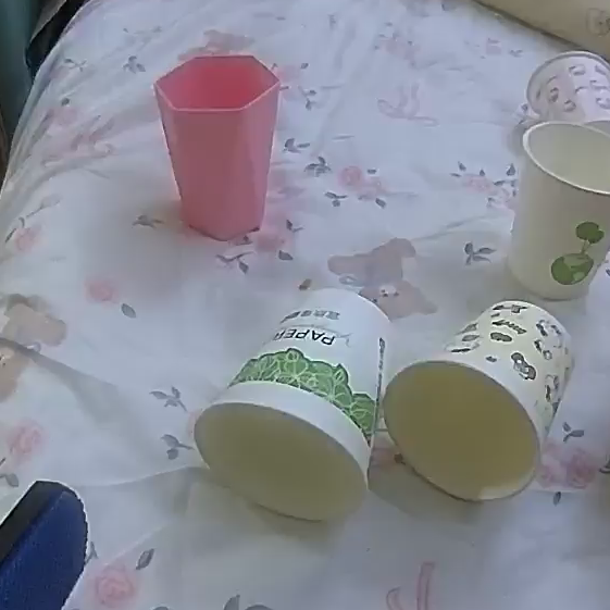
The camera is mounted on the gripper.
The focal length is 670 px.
Question: Hooking the panda-print cup near x=483, y=402 and towing it leftward across the picture would take it which way, away from the centre or toward the centre?
Answer: toward the centre

Question: Is it false or true that the pink plastic cup near x=219, y=147 lies on the side of the small patterned cup near x=572, y=95 opposite the left?
Answer: false

Question: Tap the pink plastic cup near x=219, y=147 on its side farthest from the panda-print cup near x=483, y=402. Does it scoot right or left as the camera sees it?
Answer: right

Question: Does the small patterned cup near x=572, y=95 appear somewhere other than left of the photo's centre?
Answer: yes

Question: If the photo is rotated 90 degrees clockwise, which ends up farther right: the green sprout near x=572, y=209 or the green-leaf paper cup near x=298, y=402?
Answer: the green sprout

Question: Should the camera swing right or left to carry the green sprout near x=572, y=209 away from the centre of the view?
Answer: left

